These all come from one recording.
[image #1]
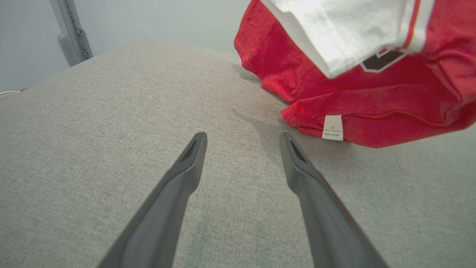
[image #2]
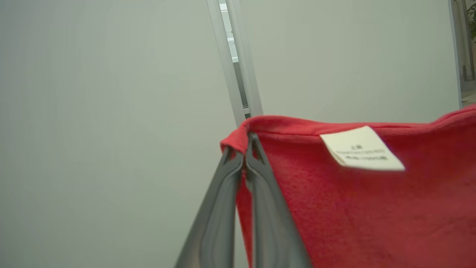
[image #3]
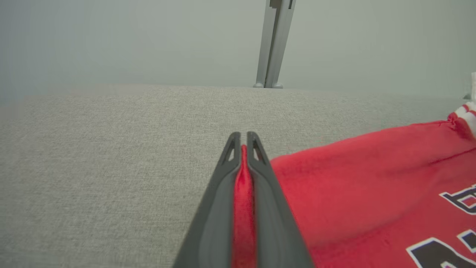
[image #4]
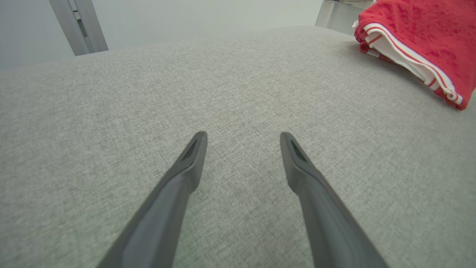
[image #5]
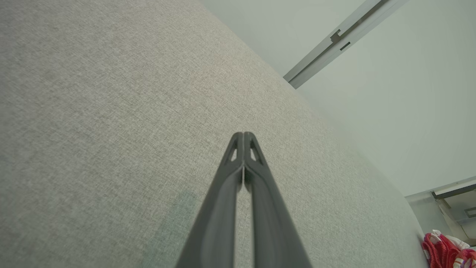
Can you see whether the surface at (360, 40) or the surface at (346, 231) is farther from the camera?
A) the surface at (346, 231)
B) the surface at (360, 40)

B

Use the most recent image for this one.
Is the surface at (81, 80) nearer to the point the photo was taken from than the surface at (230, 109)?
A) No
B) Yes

B

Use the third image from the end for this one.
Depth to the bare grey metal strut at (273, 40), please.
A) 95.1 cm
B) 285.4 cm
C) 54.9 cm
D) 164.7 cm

C

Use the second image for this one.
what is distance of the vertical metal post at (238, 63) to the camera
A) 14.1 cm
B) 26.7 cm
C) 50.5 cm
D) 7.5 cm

C

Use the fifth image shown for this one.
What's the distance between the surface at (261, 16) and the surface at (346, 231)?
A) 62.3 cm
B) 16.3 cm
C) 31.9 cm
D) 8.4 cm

A

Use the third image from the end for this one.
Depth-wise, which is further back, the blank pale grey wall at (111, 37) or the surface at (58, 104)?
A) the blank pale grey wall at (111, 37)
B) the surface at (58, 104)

A

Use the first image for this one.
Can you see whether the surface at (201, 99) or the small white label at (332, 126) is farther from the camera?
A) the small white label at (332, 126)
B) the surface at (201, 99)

B

